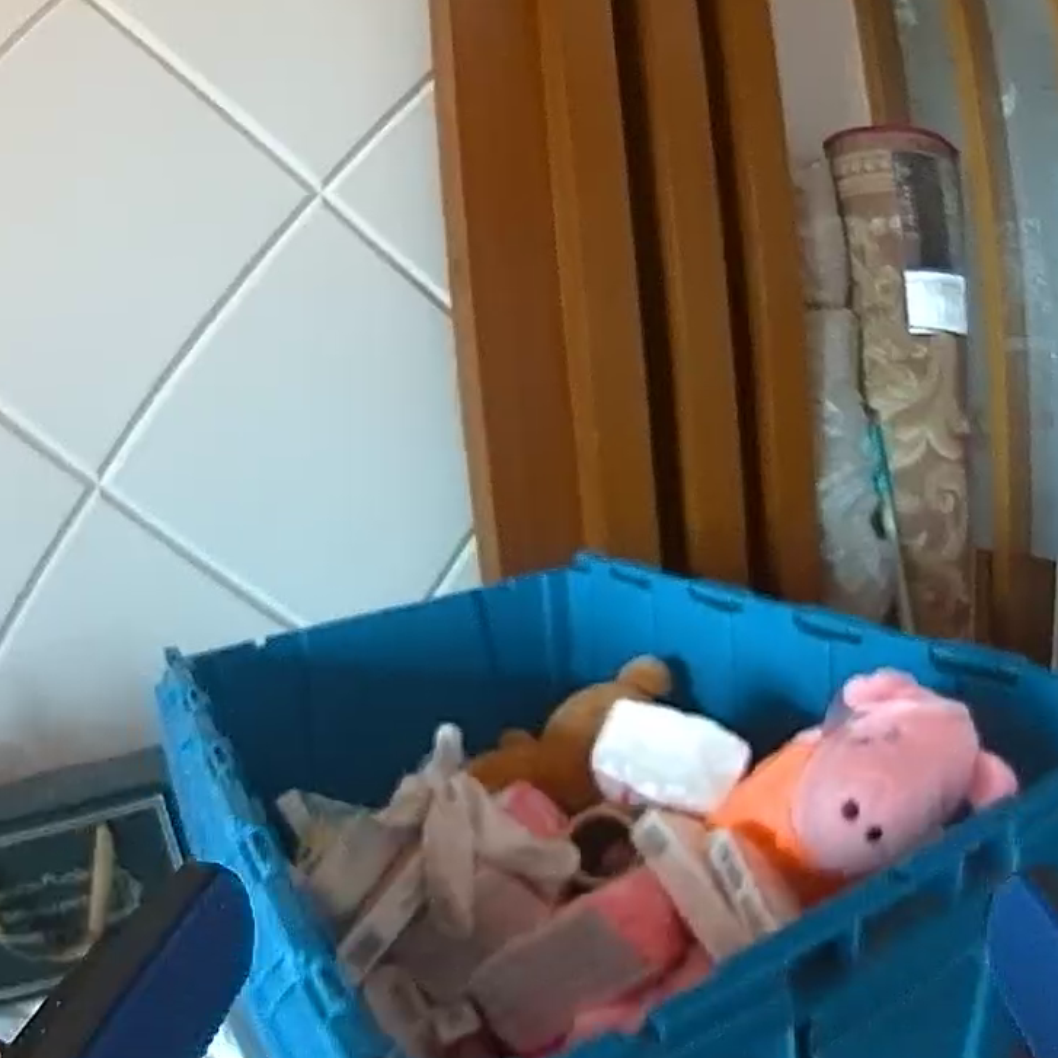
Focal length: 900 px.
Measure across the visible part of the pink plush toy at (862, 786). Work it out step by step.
Real span ~ 11.5 cm
Edges: (767, 856), (968, 710)
Span in the image = sqrt((968 - 767)**2 + (856 - 710)**2) = 248 px
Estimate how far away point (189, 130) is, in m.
0.820
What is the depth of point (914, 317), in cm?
124.0
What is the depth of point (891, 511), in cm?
129.4
